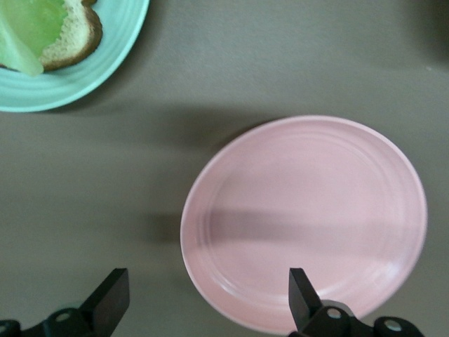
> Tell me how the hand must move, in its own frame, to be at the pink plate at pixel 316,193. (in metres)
It's 0.085 metres right, 0.038 metres up and 0.066 metres forward in the gripper's frame.
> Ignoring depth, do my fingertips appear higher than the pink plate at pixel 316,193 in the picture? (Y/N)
N.
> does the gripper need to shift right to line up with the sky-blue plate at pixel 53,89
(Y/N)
N.
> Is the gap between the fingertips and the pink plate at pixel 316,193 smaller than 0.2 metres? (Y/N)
Y.
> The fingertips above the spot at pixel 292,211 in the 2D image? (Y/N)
N.
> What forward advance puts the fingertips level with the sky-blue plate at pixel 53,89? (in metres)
It's 0.040 metres.
